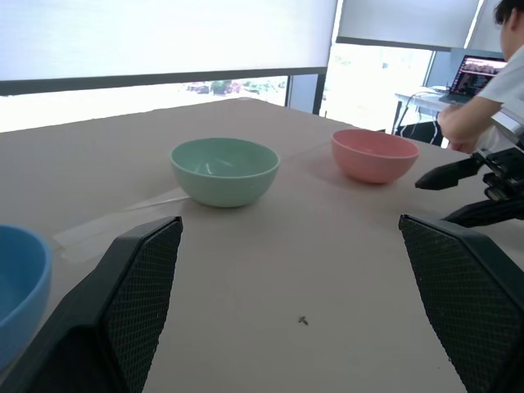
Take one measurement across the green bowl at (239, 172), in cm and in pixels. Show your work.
Actual size: about 12.1 cm
Edge pixels: (173, 172), (276, 172)
Apparent size = 276 - 173 = 103 px
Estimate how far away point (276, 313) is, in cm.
25.5
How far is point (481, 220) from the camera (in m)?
0.337
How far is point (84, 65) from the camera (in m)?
0.835
